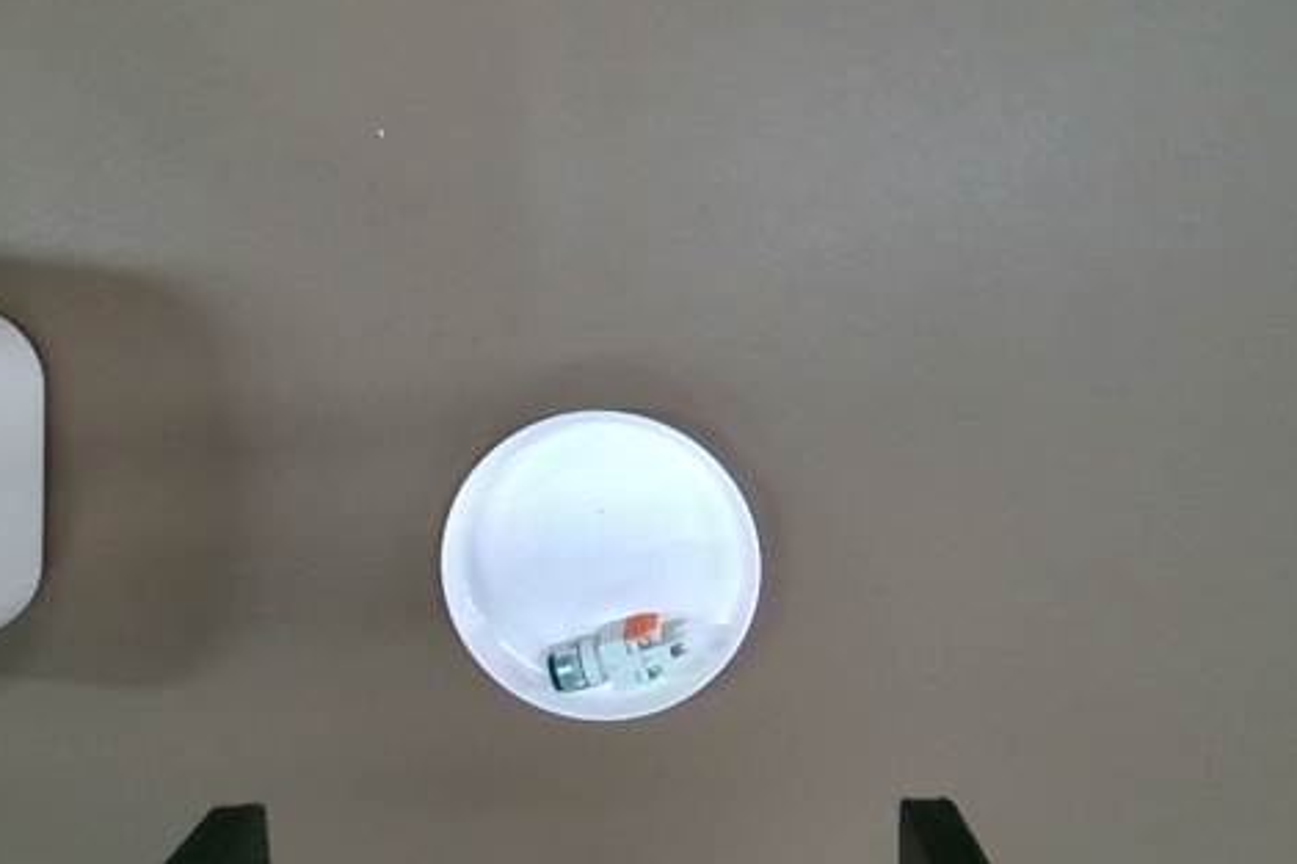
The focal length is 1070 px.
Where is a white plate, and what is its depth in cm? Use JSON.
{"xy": [597, 520], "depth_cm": 62.5}
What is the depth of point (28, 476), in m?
0.61
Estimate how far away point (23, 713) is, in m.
0.67
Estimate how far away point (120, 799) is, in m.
0.67
